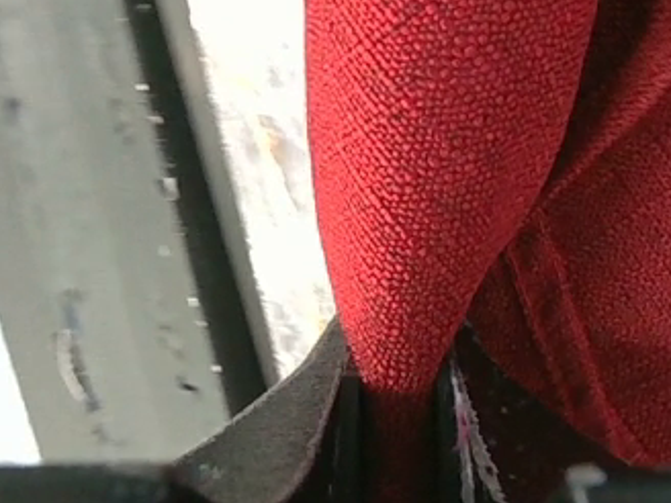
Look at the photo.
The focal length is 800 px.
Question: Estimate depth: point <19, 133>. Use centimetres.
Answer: 24.0

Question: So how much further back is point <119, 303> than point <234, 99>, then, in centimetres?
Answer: 5.5

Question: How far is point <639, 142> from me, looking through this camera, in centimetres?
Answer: 11.3

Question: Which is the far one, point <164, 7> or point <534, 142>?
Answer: point <164, 7>

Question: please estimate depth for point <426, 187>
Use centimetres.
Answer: 9.7

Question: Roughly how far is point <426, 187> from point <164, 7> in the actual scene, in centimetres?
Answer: 11.5

